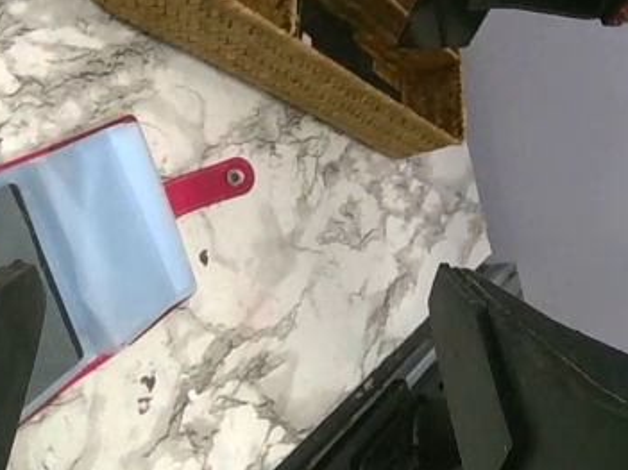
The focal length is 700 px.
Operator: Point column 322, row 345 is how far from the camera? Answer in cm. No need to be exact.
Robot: 50
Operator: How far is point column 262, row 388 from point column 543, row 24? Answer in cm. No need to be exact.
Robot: 51
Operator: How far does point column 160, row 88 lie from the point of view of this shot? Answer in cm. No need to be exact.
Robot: 38
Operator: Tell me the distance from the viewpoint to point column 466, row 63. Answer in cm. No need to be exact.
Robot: 78
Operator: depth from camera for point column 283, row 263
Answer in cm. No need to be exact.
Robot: 47
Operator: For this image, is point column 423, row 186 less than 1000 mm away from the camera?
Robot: yep
